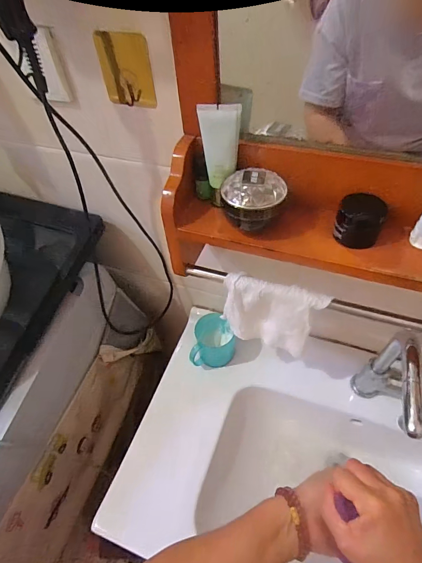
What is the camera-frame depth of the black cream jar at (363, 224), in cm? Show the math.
Opposite edges: (360, 192), (360, 249)
True size parallel to the image plane ≈ 7.0 cm
Size in the image = 249 − 192 = 57 px
Focal length ≈ 340 px
Depth = focal length × true size ÷ size in the image = 340 × 7.0 ÷ 57 = 41.8 cm
